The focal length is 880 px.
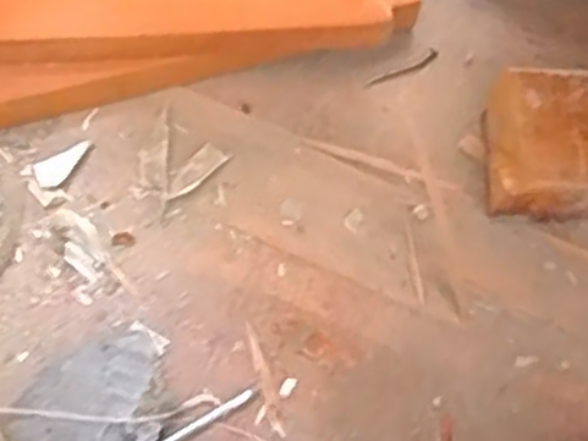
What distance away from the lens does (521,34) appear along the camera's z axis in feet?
1.34

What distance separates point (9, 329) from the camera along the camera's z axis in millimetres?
338

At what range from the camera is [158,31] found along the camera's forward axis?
355 mm

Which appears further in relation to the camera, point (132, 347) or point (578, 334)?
point (578, 334)

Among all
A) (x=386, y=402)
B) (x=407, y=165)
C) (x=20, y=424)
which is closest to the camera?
(x=20, y=424)

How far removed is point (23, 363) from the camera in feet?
1.09

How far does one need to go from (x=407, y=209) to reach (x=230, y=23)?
106 millimetres

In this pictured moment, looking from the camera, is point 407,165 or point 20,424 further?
point 407,165

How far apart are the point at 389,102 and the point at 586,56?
9.5cm

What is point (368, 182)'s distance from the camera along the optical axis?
0.38 metres

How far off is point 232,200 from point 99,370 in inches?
3.64

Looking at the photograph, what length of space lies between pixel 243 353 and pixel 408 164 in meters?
0.11

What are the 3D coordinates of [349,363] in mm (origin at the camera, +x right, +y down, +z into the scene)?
(21, 56, 347)

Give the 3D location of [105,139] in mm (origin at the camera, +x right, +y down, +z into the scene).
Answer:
(-80, -34, 371)

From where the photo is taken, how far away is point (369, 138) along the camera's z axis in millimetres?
384

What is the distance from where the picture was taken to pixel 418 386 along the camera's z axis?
1.136ft

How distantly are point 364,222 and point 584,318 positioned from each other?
0.312 feet

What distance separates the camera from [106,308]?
0.34 meters

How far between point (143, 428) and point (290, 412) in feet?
0.19

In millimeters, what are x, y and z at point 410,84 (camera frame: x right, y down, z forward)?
(51, -60, 396)

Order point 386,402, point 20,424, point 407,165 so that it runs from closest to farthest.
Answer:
point 20,424 → point 386,402 → point 407,165

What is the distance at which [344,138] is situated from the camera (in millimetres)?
382
